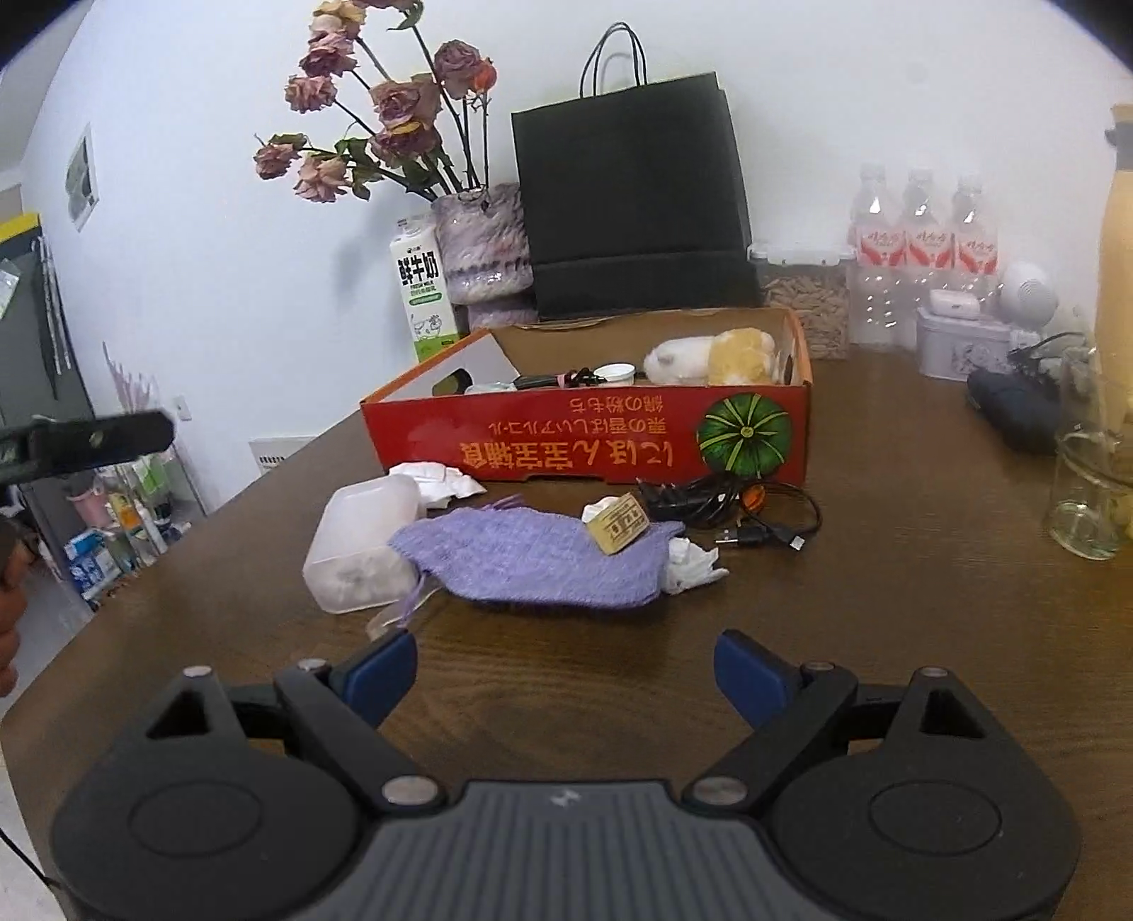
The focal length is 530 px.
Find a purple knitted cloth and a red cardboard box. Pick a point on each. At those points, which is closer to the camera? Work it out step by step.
Purple knitted cloth: at (539, 560), depth ≈ 26.4 cm
Red cardboard box: at (588, 440), depth ≈ 33.3 cm
Depths: 26.4 < 33.3
Closer: purple knitted cloth
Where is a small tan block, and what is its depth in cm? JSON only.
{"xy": [622, 523], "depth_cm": 28.0}
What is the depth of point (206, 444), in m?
1.34
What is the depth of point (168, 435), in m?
0.18
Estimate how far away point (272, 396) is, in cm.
108.1
